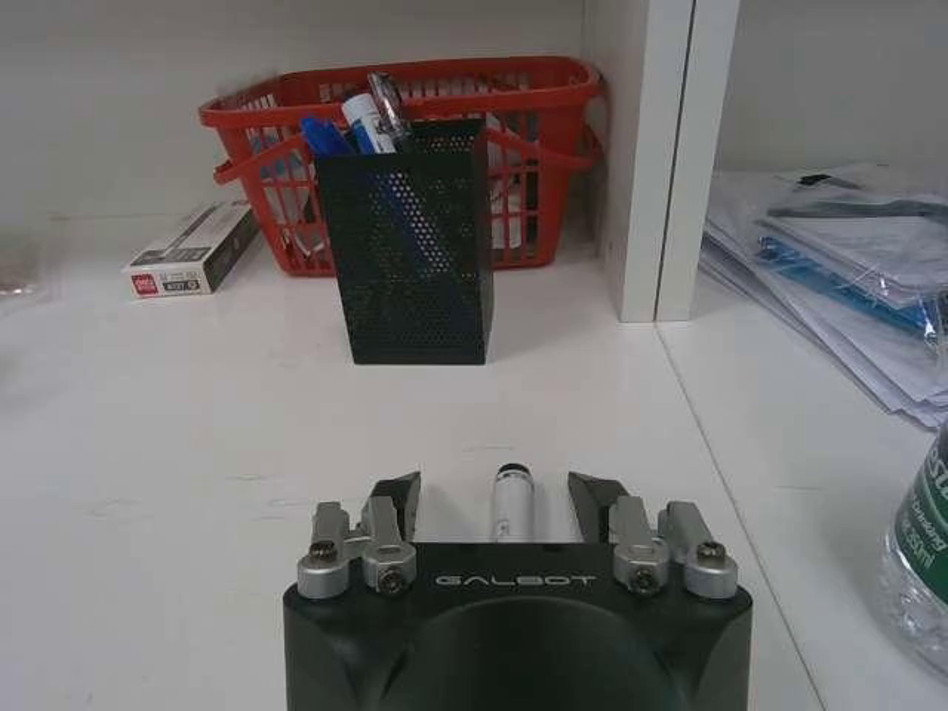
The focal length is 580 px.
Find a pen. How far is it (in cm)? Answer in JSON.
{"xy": [510, 501], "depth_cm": 20.1}
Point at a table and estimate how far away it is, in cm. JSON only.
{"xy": [178, 443], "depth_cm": 25.9}
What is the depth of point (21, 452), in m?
0.26
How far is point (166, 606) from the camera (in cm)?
19.1
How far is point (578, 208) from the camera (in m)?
0.47
